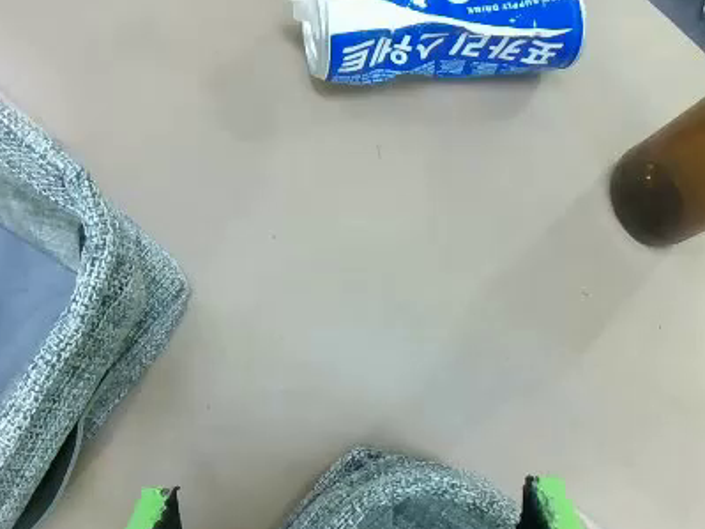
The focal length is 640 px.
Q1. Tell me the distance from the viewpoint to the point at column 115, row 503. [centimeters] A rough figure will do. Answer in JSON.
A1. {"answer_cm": 24}

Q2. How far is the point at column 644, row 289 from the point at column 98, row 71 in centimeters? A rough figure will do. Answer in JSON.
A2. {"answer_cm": 29}

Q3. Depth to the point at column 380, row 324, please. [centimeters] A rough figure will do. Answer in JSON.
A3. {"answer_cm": 27}

